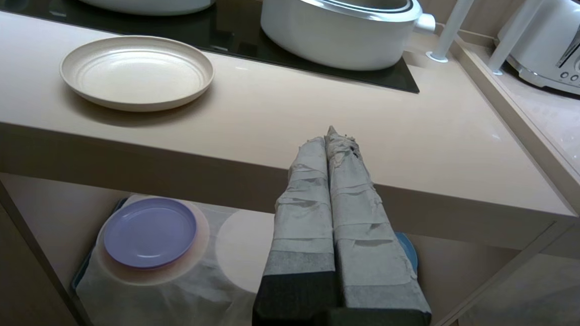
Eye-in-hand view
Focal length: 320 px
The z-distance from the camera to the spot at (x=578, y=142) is 61 cm.
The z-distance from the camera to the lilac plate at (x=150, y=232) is 76 cm.
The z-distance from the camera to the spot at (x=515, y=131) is 56 cm.
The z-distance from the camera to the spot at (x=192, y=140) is 40 cm.
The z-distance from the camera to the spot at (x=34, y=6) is 58 cm.
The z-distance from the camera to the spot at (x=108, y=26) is 58 cm.
